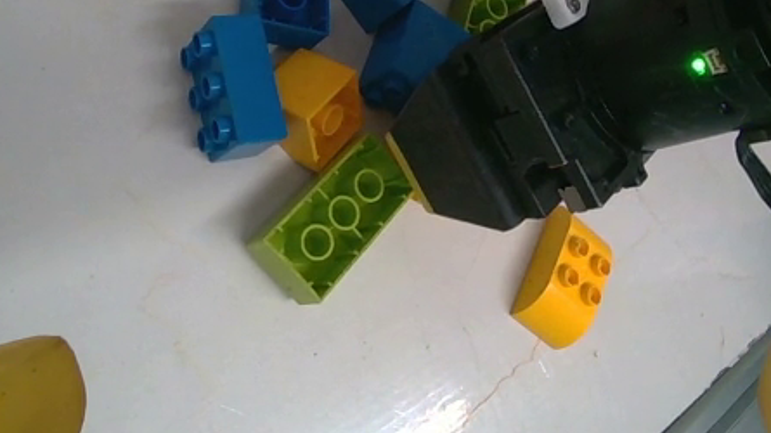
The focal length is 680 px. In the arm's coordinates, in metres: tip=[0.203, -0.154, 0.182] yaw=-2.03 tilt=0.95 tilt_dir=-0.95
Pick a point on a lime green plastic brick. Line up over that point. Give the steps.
Lime green plastic brick: at (309, 248)
Going straight down, the gripper lands at: (142, 371)
Offset right in the picture ~ 0.052 m
Offset up in the picture ~ 0.042 m
Picture right, in the arm's axes = (cos(yaw), sin(yaw)) = (cos(-2.03), sin(-2.03)) = (-0.443, -0.896)
Picture up, in the arm's axes = (-sin(yaw), cos(yaw)) = (0.896, -0.443)
Move = offset right * picture right + offset up * picture up = 0.052 * (-0.443, -0.896) + 0.042 * (0.896, -0.443) = (0.015, -0.065) m
Goal = tip + move = (0.203, -0.154) + (0.015, -0.065) = (0.218, -0.219) m
Distance to move = sqrt(0.015**2 + (-0.065)**2) = 0.067 m
Lined up already (within 0.02 m)? 0.067 >= 0.02, so no
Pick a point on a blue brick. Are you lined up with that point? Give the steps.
Blue brick: at (227, 61)
Going straight down, the gripper lands at: (142, 371)
Offset right in the picture ~ 0.009 m
Offset up in the picture ~ 0.101 m
Picture right, in the arm's axes = (cos(yaw), sin(yaw)) = (cos(-2.03), sin(-2.03)) = (-0.443, -0.896)
Picture up, in the arm's axes = (-sin(yaw), cos(yaw)) = (0.896, -0.443)
Move = offset right * picture right + offset up * picture up = 0.009 * (-0.443, -0.896) + 0.101 * (0.896, -0.443) = (0.087, -0.053) m
Goal = tip + move = (0.203, -0.154) + (0.087, -0.053) = (0.290, -0.207) m
Distance to move = sqrt(0.087**2 + (-0.053)**2) = 0.102 m
Lined up (within 0.02 m)? 0.102 >= 0.02, so no
